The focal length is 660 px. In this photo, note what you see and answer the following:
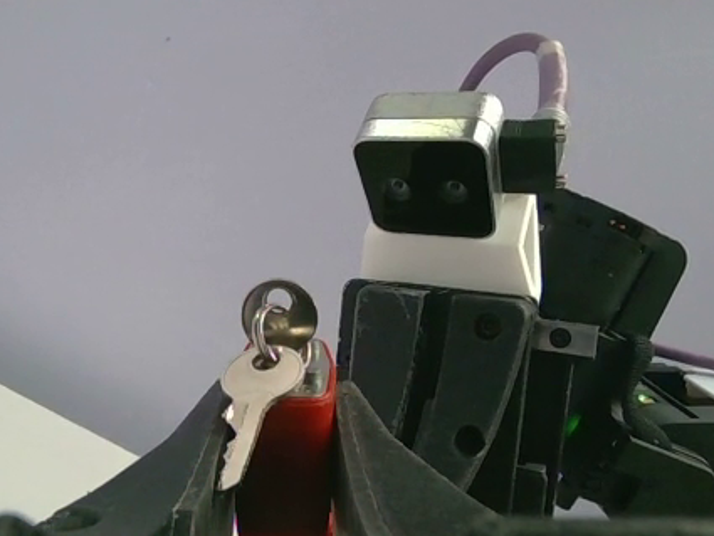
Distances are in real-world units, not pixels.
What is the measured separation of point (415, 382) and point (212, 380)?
1.704ft

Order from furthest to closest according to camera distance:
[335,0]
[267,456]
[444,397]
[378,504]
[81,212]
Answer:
[81,212] → [335,0] → [444,397] → [267,456] → [378,504]

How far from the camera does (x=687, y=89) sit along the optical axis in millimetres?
609

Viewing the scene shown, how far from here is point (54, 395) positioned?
2.219ft

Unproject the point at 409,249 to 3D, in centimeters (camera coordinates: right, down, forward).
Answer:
(1.6, -0.6, 20.9)

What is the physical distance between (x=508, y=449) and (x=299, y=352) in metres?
0.09

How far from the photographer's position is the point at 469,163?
0.612ft

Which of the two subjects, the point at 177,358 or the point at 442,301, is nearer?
the point at 442,301

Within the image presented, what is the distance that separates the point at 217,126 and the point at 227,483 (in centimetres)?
56.8

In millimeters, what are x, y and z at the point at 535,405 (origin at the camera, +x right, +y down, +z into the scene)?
(53, 42, 200)

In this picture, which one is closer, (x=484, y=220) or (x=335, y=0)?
(x=484, y=220)

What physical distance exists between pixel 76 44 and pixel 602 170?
1.674 ft

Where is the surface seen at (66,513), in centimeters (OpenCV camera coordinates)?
(-3.4, 2.9, 7.3)

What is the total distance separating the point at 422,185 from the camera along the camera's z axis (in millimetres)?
195

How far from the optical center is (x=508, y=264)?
0.654 ft

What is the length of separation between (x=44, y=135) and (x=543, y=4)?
485mm

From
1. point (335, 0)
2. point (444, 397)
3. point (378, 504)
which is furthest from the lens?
point (335, 0)

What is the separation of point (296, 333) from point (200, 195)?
0.55 meters

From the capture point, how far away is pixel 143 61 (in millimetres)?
622

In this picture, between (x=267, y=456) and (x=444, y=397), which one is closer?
(x=267, y=456)

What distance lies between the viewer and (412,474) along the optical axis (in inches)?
3.62

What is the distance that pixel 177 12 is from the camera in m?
0.61

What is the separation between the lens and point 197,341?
2.184ft
